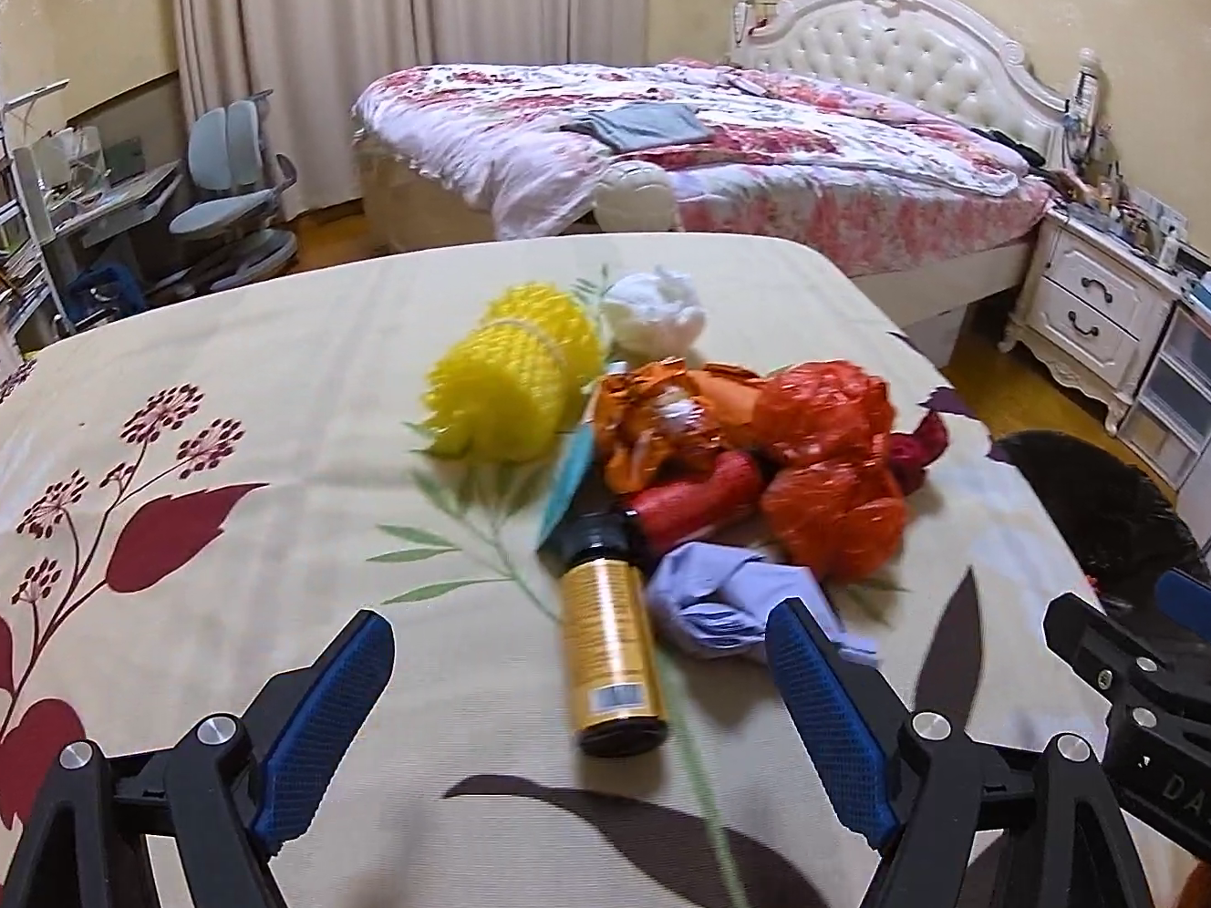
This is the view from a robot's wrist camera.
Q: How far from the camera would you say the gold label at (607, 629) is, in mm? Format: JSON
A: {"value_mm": 141}
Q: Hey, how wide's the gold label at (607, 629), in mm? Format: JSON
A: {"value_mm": 23}
